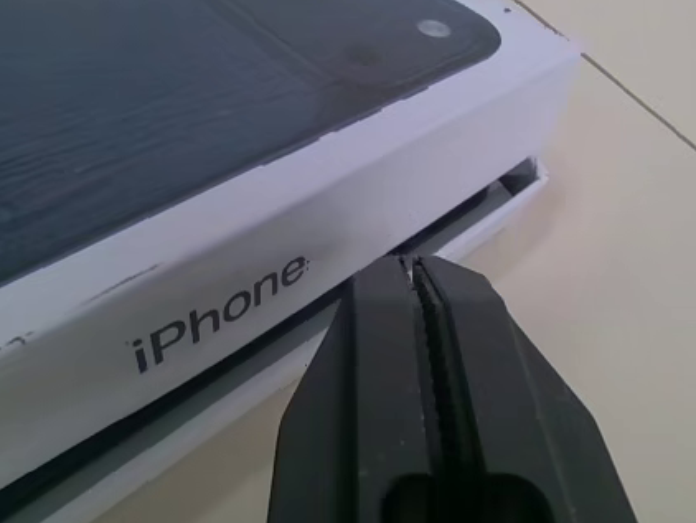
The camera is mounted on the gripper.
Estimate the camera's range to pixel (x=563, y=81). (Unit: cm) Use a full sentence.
The camera depth at pixel (x=563, y=81) is 14.6 centimeters.
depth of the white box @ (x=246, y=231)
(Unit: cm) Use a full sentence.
The distance between the lens and the white box @ (x=246, y=231) is 9.4 centimeters.
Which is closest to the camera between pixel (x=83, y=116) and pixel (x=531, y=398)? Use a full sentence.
Of pixel (x=83, y=116) and pixel (x=531, y=398), nearest the camera position is pixel (x=531, y=398).
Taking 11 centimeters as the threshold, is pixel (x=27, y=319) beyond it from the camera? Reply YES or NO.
NO
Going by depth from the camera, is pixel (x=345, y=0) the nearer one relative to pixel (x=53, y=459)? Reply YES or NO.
NO
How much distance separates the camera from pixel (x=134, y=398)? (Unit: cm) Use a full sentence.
Pixel (x=134, y=398) has a depth from the camera of 10.1 centimeters.
